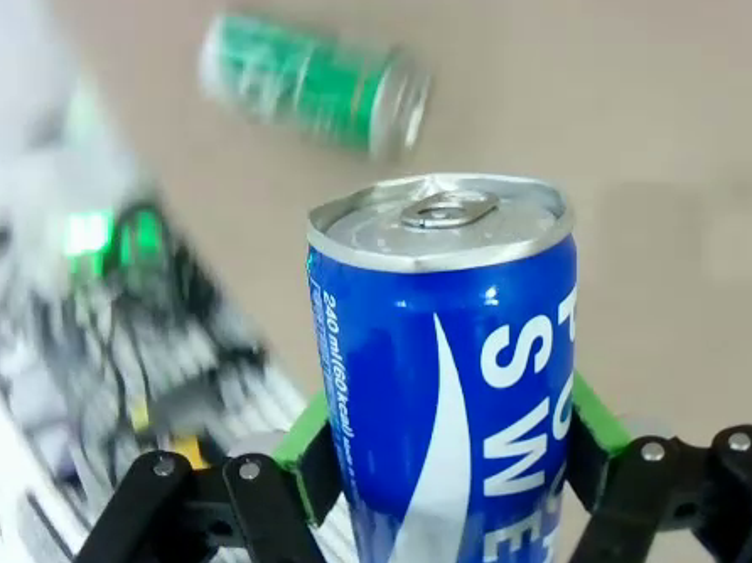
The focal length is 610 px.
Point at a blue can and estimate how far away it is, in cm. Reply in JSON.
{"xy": [440, 366], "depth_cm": 9.4}
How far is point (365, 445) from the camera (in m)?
0.103
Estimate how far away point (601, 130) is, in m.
0.295
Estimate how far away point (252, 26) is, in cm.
34.4
